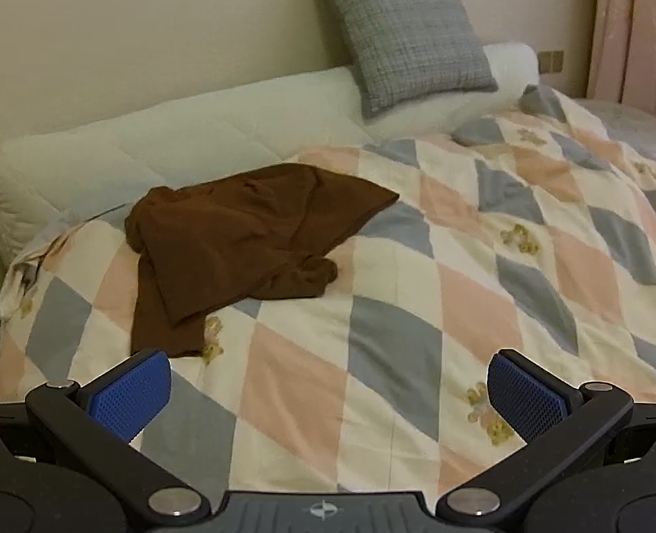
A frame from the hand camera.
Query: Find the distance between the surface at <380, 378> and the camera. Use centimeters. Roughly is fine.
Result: 60 cm
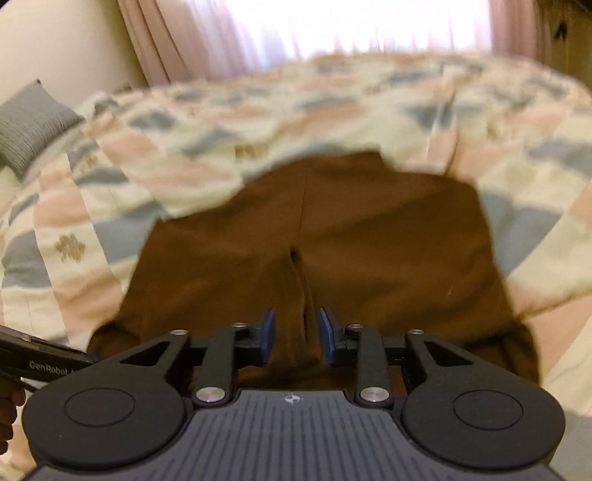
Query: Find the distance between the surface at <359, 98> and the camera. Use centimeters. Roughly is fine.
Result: 53 cm
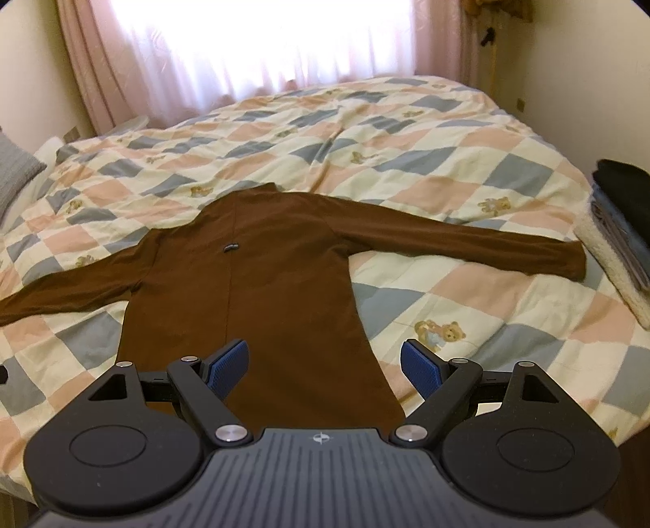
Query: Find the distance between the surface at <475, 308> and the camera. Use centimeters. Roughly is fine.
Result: 42 cm
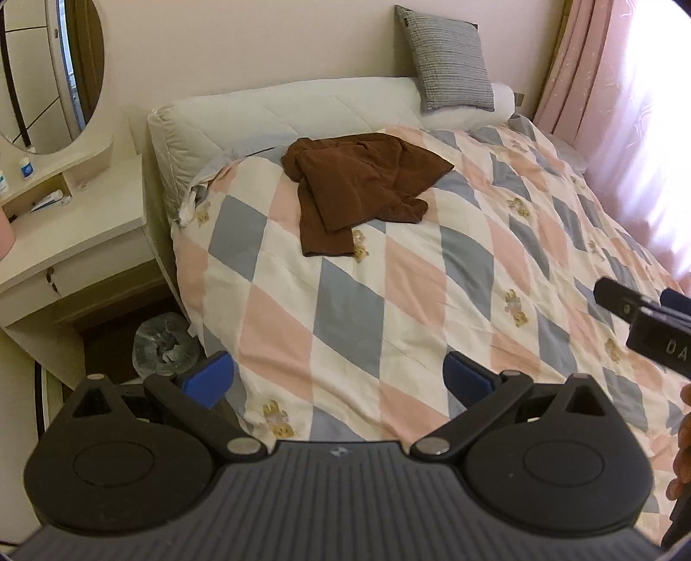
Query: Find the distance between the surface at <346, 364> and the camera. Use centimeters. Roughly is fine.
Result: 52 cm
